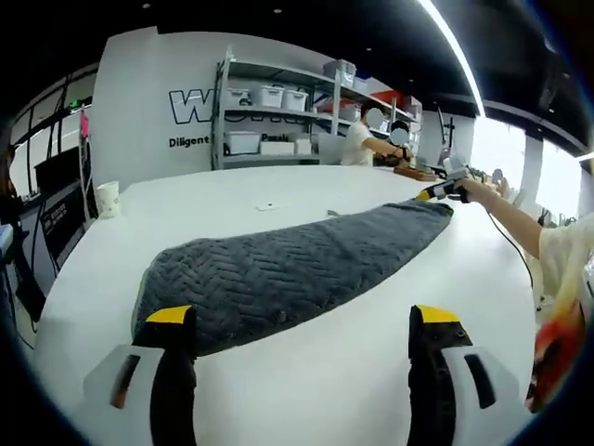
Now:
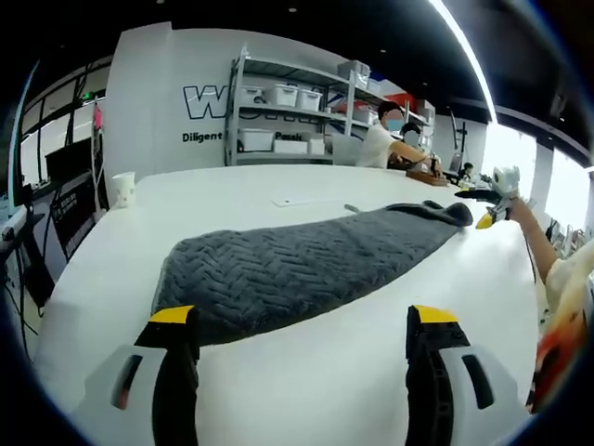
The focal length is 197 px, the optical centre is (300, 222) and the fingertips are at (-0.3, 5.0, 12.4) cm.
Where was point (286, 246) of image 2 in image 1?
[265, 253]
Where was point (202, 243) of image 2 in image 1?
[182, 253]
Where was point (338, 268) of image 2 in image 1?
[319, 274]
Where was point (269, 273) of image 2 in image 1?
[247, 282]
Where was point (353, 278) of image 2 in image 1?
[334, 284]
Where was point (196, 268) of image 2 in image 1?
[175, 280]
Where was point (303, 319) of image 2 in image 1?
[281, 329]
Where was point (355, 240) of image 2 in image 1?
[338, 243]
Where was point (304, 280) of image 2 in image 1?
[283, 288]
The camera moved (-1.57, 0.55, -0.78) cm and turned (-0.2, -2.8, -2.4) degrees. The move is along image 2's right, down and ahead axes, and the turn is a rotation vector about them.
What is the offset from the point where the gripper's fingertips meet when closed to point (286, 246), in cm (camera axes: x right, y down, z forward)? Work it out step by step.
Match in image 1: (265, 253)
Lens distortion: too large to triangulate
Depth ≈ 27.2 cm
Right of the camera = (x - centre x) × depth / focal length = (286 - 300) × 27.2 / 197 = -1.9 cm
Down from the camera = (y - centre y) × depth / focal length = (246 - 222) × 27.2 / 197 = 3.3 cm
Offset = (right, down, depth) - fingertips = (-1.9, 3.3, 27.2) - (-0.3, 5.0, 12.4) = (-1.6, -1.7, 14.8) cm
Would the fingertips close on that exact spot? no
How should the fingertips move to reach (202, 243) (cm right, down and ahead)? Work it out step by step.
Match in image 1: (182, 253)
Lens distortion: too large to triangulate
Depth ≈ 24.5 cm
Right of the camera ≈ -13.4 cm
Down from the camera ≈ 2.9 cm
Offset = (right, down, depth) - fingertips = (-13.4, 2.9, 24.5) - (-0.3, 5.0, 12.4) = (-13.1, -2.1, 12.1) cm
Would the fingertips close on that exact spot? no
